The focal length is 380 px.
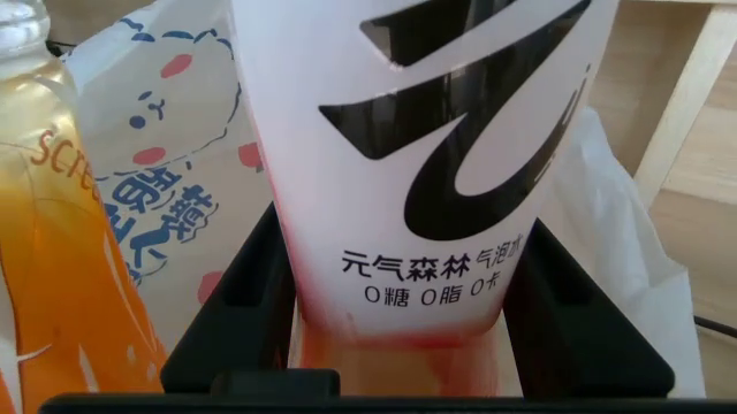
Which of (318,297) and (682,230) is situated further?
(682,230)

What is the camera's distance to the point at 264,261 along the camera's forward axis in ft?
0.30

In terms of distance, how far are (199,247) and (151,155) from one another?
7.1 centimetres

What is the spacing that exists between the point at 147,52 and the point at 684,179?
1.421ft

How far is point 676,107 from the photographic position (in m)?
0.25

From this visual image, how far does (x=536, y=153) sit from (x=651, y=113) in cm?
27.5

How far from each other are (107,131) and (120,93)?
0.072ft

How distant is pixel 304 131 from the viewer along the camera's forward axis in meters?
0.06

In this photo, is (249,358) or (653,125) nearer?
(249,358)

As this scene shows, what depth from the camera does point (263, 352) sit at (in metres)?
0.07

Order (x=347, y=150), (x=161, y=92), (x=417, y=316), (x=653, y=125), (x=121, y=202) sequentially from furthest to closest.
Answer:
(x=653, y=125)
(x=121, y=202)
(x=161, y=92)
(x=417, y=316)
(x=347, y=150)

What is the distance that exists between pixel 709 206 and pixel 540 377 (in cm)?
38.1

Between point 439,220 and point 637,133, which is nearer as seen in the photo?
point 439,220

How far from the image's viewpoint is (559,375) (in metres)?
0.07

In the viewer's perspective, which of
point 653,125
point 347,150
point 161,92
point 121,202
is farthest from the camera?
point 653,125

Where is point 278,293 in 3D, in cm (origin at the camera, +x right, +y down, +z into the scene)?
(-2.0, 1.9, 8.3)

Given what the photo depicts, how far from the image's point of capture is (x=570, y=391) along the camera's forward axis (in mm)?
67

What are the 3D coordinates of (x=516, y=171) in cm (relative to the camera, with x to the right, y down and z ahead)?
(2.5, -0.6, 6.2)

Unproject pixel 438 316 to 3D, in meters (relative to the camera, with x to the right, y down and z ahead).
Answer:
(0.015, 0.024, 0.081)

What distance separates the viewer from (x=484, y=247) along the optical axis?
7.2 centimetres

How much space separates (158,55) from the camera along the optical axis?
154 millimetres

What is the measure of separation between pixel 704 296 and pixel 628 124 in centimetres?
13.1

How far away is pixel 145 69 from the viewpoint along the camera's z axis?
0.15 meters
